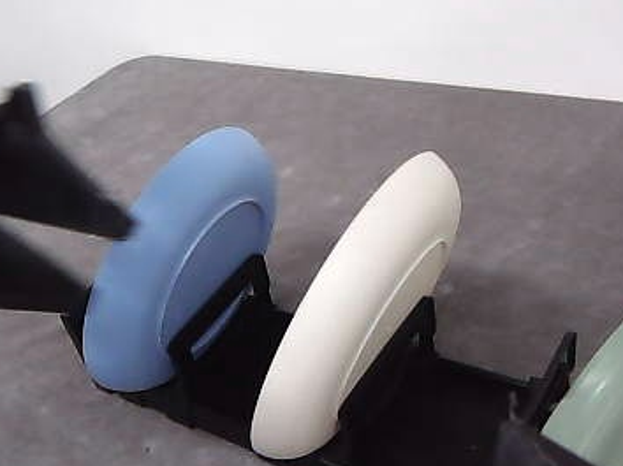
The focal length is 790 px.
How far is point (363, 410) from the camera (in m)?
0.47
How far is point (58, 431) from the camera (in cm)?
59.2
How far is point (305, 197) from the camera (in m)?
0.76
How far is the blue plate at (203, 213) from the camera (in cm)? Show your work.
Real size ≈ 18.4 cm
Opposite edges: (91, 374), (259, 146)
Apparent size = √((259 - 91)² + (374 - 146)²) = 283 px
Depth = focal length × real size / apparent size = 790 × 18.4 / 283 = 51.4 cm
